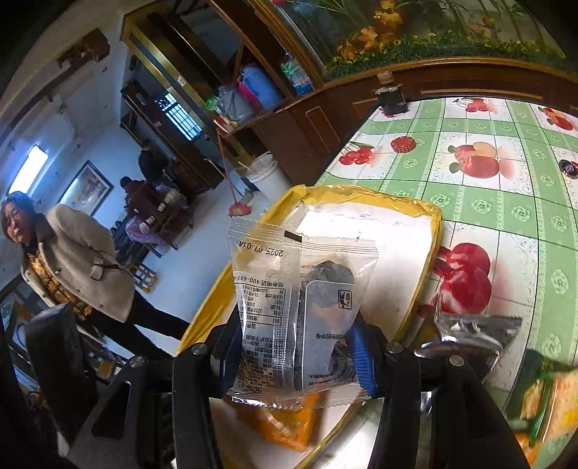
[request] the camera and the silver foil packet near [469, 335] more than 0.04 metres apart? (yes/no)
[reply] Yes.
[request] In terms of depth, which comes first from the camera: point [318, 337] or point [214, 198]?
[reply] Point [318, 337].
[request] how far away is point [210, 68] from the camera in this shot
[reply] Roughly 1.413 metres.
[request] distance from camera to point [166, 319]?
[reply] Roughly 0.954 metres.
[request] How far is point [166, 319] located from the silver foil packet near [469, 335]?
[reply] Roughly 1.186 metres.
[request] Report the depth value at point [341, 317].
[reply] Roughly 0.097 metres.
